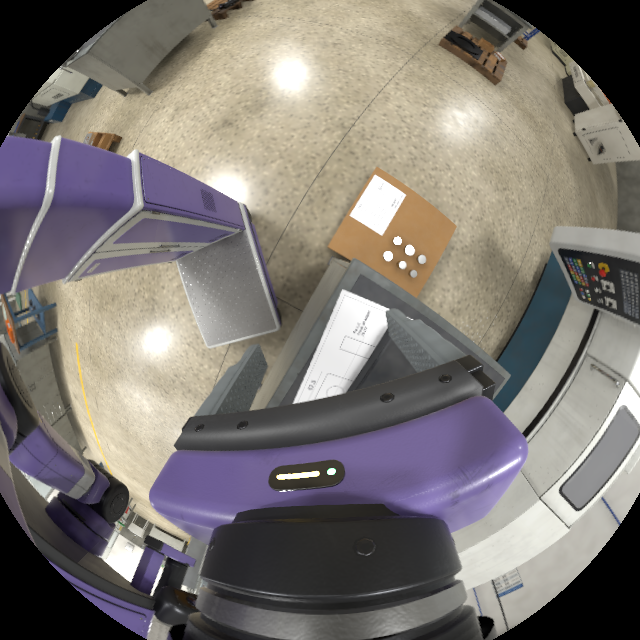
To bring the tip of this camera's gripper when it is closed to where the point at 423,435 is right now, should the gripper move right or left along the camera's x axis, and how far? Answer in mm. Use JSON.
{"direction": "right", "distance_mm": 22}

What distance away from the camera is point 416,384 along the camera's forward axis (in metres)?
0.065

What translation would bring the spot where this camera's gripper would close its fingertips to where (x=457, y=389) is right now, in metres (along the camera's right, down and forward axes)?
(0.038, 0.004, -0.129)

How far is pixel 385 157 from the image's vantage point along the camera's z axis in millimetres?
1067

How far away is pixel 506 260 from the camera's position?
1.233 meters

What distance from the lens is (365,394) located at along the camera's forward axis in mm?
69

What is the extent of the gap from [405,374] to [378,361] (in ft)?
0.230

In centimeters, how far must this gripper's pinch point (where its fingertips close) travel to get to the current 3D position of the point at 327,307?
23.6

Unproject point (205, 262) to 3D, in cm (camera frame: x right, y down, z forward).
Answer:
(-64.6, -32.5, 109.3)

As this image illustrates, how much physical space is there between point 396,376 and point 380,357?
60mm

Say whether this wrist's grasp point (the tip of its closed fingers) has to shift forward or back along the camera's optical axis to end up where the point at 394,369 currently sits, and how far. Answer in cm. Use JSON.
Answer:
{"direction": "forward", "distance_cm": 22.4}

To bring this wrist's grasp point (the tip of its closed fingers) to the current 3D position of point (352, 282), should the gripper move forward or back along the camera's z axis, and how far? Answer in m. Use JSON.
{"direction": "forward", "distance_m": 0.218}

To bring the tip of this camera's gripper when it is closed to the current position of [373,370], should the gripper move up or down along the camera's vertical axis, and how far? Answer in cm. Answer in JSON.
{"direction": "down", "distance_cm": 8.1}

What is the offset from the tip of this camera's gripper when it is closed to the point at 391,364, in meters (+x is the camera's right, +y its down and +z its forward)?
(0.136, 0.069, 0.221)

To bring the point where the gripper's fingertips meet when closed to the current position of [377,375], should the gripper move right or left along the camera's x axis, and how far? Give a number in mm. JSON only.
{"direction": "right", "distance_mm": 110}

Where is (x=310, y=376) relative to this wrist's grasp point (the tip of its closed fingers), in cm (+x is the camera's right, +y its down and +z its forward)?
(-2.4, 10.4, 27.4)

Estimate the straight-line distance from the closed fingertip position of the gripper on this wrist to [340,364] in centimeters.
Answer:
27.8

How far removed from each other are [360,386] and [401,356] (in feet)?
0.332

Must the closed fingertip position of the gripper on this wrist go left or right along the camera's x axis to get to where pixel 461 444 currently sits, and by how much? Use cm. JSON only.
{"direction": "right", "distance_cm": 2.9}

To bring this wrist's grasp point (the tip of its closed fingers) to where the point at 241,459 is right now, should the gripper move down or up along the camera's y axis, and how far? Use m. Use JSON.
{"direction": "down", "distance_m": 0.023}
